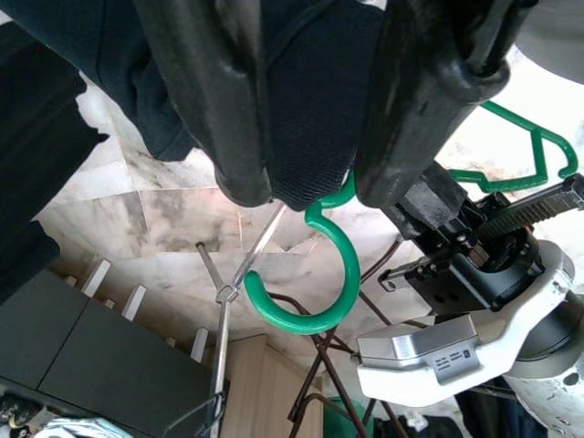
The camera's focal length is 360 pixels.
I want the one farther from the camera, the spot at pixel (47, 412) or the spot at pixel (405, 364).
the spot at pixel (47, 412)
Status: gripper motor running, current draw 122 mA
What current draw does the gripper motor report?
It reports 122 mA.
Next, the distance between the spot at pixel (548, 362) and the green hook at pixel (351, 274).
approximately 13.6 centimeters
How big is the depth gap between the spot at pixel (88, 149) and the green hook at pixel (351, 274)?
approximately 78.6 centimeters
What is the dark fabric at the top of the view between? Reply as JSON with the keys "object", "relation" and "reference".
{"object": "dark fabric", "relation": "between", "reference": "black gripper fingers"}
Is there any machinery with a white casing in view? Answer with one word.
Yes
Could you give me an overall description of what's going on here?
Two black gripper fingers reach in from the top beside dark fabric, with a curved green hook hanging in the middle of the view. Behind them are a metal stand, some thin brown rods and a pale marbled surface. Black and white robotic machinery fills the right side, and a dark grey cabinet-like block sits at the lower left.
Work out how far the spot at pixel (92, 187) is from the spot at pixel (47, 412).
approximately 66.7 centimeters
